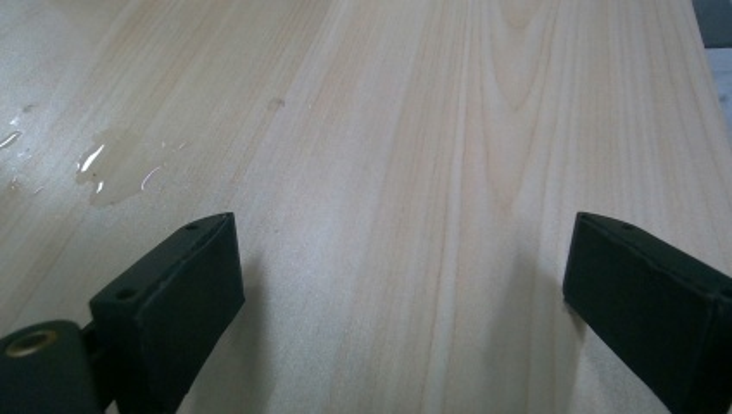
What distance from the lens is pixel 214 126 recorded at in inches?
4.96

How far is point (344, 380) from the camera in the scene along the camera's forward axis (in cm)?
9.0

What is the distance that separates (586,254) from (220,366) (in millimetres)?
87

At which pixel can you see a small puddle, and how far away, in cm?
(116, 163), 11.9 cm

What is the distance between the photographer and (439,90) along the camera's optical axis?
0.442ft

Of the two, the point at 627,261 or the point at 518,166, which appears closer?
the point at 627,261

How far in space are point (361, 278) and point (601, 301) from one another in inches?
2.19

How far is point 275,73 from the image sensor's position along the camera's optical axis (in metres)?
0.138

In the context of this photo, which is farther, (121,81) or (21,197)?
(121,81)

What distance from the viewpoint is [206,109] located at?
0.129 meters

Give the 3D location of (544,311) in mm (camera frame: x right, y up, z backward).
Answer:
(47, -27, -98)

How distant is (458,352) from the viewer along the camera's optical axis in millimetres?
93

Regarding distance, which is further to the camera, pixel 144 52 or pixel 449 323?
pixel 144 52

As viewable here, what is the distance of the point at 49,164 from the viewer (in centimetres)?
11.8

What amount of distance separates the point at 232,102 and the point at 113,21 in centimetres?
7.0

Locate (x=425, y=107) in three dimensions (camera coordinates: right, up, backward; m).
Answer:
(0.021, 0.035, -0.131)

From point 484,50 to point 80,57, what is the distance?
0.506 ft

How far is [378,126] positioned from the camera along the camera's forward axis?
0.127m
